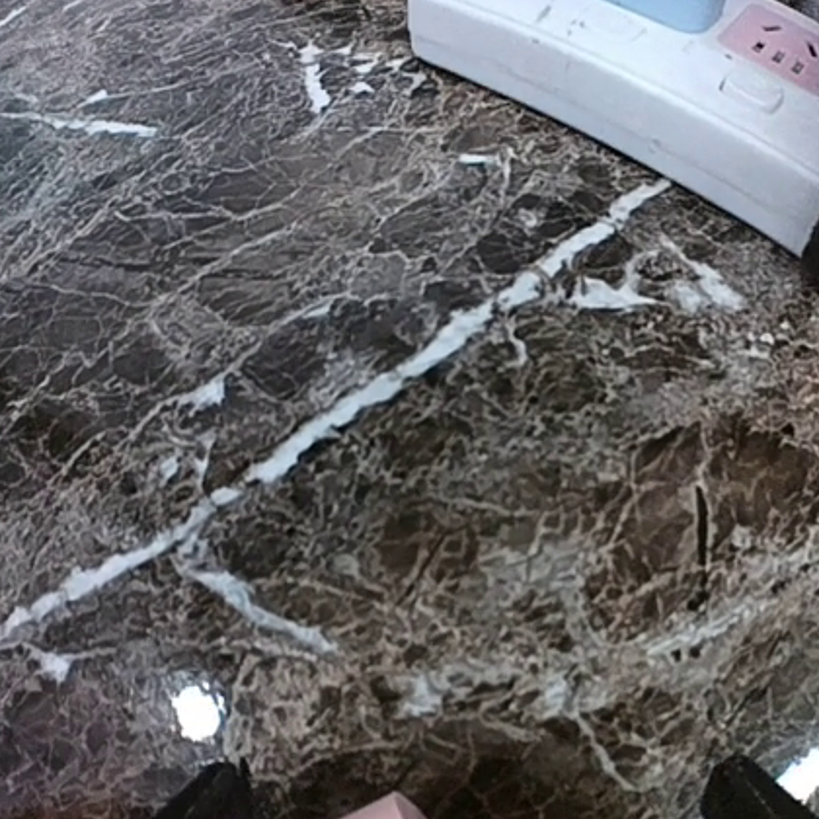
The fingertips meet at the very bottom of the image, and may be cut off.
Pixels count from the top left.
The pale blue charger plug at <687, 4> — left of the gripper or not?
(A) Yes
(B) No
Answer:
B
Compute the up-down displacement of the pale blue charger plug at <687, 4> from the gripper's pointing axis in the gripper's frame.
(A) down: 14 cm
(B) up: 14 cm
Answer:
B
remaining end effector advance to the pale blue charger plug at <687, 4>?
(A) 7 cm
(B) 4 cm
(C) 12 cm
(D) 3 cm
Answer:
C
